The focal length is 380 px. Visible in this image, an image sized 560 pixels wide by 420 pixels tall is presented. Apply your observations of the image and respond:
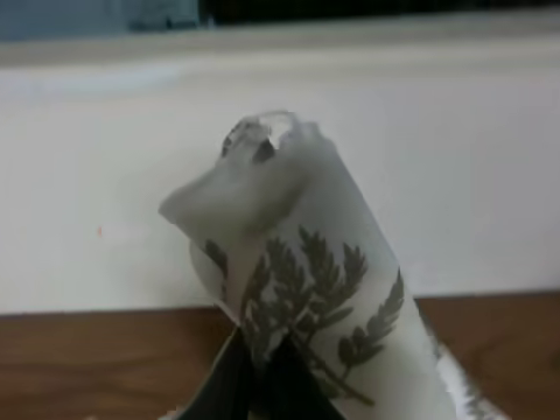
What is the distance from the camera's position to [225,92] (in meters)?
0.339

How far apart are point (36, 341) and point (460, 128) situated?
0.607 meters

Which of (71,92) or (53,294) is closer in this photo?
(71,92)

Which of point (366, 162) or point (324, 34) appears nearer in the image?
point (324, 34)

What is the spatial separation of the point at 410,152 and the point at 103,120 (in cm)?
30.4

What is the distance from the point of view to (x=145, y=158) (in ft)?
1.224

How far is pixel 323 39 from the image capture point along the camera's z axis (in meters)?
0.339

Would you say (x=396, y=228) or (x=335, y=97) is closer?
(x=335, y=97)

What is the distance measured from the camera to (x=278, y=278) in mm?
96

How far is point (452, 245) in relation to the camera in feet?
1.647

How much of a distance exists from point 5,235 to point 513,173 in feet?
1.916

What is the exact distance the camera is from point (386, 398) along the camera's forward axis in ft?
0.313

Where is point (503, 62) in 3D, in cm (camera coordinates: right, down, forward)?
(19.8, -13.2, 34.9)

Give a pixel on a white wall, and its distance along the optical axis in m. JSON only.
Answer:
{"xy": [53, 186], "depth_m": 0.384}

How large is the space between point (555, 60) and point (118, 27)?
0.402m

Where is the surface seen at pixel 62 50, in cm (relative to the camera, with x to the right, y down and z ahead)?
(-19.4, -14.2, 32.3)

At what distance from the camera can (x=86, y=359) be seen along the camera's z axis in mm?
501

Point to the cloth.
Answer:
[309,268]

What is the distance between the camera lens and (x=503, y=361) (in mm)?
518
